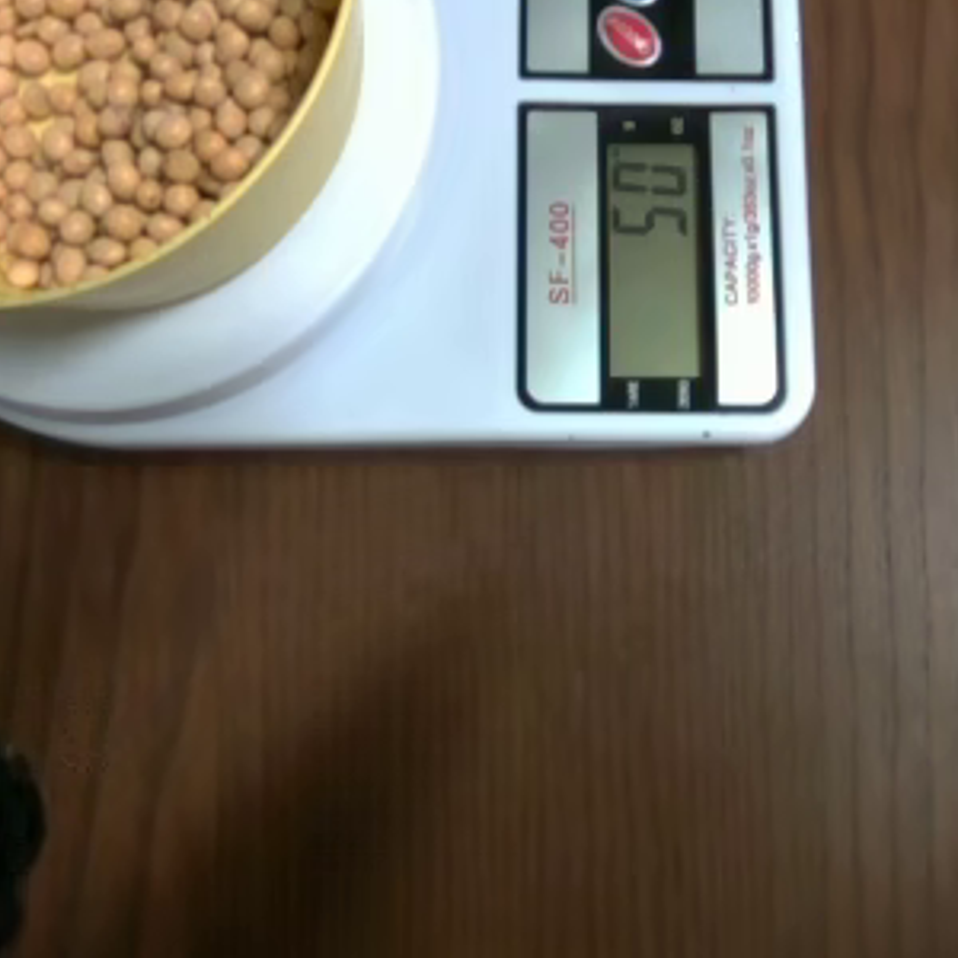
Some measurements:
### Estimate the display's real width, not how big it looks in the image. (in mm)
18

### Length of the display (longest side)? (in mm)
51

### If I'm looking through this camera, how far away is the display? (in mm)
220

